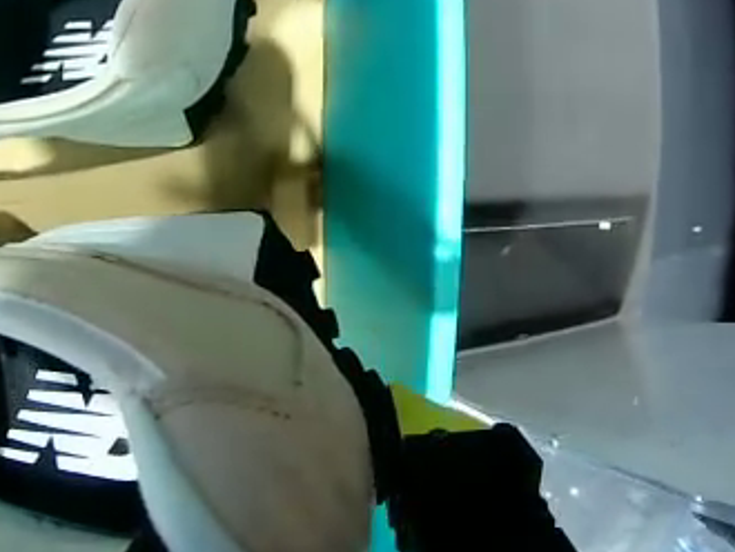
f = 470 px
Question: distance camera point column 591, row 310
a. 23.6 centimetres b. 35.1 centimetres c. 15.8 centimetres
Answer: b

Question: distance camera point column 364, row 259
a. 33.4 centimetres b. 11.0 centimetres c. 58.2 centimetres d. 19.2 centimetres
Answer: d

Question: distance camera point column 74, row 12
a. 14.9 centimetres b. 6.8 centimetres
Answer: a

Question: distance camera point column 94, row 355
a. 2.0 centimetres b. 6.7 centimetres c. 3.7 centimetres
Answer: b

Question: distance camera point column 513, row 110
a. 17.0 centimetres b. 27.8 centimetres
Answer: b

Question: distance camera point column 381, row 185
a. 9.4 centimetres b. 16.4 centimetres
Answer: b

